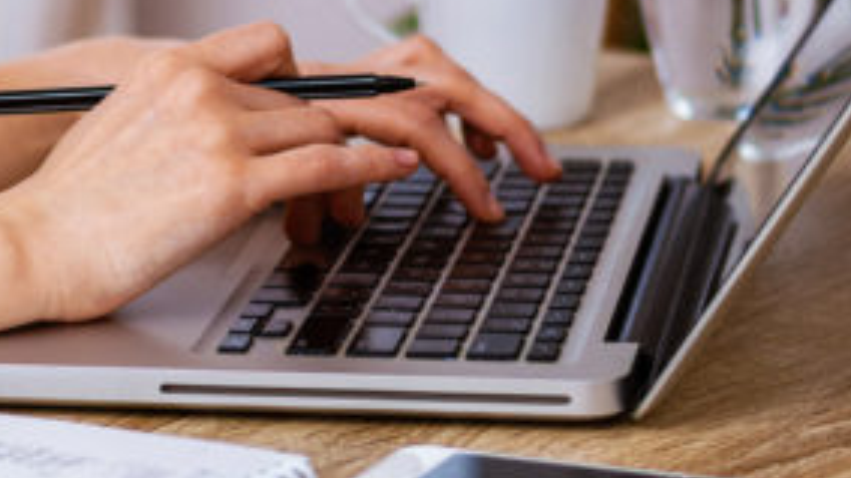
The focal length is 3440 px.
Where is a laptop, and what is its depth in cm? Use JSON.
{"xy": [569, 235], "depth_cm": 106.4}
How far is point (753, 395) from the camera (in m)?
0.962
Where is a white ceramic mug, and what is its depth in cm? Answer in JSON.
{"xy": [509, 10], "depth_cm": 127.5}
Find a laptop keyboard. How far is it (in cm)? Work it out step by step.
Position in the image: (446, 272)
Edges: (221, 341), (614, 217)
Size in pixels = sqrt((614 - 221)^2 + (341 - 217)^2) = 412 px
True size ≈ 12.2 cm
Distance from the camera = focal length * true size / size in pixels = 3440 * 12.2 / 412 = 101.9 cm
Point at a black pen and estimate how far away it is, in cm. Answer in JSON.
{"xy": [100, 91], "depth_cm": 108.9}
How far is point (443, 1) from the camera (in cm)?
128.5
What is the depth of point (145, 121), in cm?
100.6
